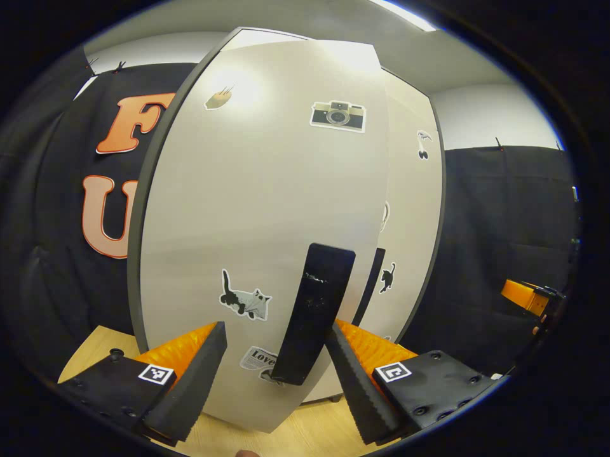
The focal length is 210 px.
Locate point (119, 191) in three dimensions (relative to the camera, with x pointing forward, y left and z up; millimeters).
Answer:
(451, 599, 147)

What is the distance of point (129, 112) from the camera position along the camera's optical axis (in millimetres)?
411

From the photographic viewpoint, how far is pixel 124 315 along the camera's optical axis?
499 millimetres

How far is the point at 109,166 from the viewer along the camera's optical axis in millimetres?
415

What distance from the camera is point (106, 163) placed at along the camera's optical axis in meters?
0.405

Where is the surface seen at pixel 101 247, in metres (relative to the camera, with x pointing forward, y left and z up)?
(0.440, 0.706, -0.076)

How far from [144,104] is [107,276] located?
2.490ft

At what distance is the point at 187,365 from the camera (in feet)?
0.230

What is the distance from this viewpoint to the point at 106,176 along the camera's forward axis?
1.363ft

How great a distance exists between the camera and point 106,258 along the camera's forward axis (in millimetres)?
451

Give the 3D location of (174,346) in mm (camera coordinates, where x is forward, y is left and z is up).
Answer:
(85, 76, -83)

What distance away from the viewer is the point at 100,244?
437 mm

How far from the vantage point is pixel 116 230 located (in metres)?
0.464

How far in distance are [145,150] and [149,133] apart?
0.253 ft
